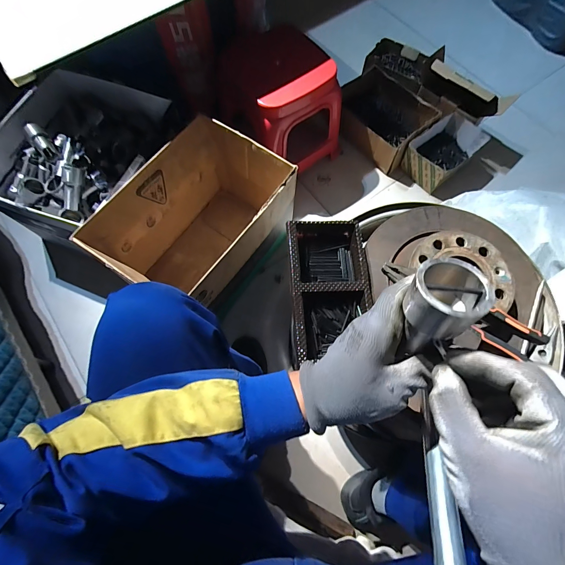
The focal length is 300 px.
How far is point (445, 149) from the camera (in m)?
0.902
